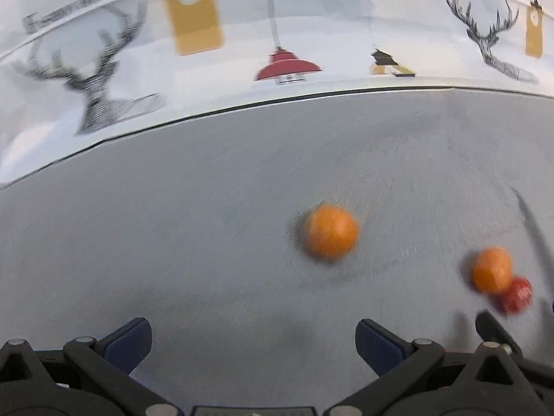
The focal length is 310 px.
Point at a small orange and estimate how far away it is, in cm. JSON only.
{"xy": [331, 229], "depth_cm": 21.4}
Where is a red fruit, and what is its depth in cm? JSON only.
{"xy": [518, 298], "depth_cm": 17.6}
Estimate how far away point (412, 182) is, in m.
0.254
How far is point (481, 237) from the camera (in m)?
0.222
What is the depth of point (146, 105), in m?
0.341
